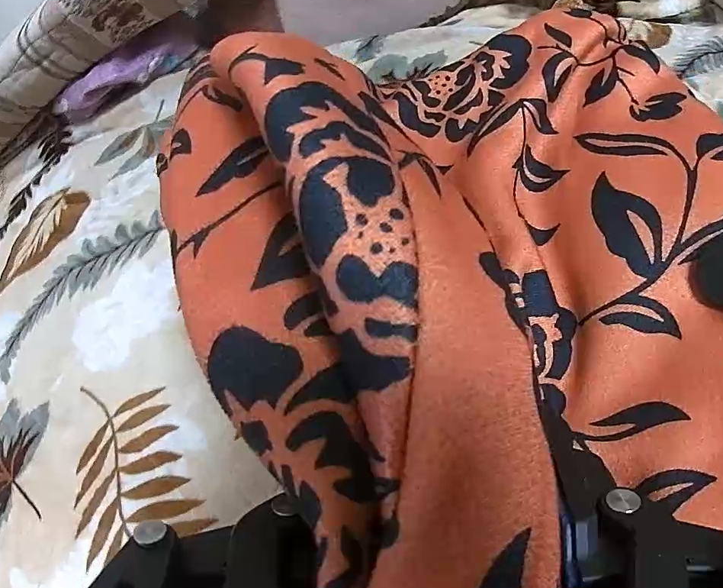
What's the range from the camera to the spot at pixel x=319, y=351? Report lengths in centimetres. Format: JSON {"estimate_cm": 8.2}
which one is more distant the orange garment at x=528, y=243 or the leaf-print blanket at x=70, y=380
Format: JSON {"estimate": "leaf-print blanket"}
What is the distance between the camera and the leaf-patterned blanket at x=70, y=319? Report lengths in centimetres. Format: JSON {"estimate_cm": 35.5}
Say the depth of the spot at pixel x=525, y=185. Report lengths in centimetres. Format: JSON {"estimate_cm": 14.6}
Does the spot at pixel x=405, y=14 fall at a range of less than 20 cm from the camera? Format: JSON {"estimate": false}
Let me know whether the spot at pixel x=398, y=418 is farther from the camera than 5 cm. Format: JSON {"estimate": true}
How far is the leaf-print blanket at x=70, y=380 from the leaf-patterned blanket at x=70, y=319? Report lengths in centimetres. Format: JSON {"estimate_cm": 6.4}
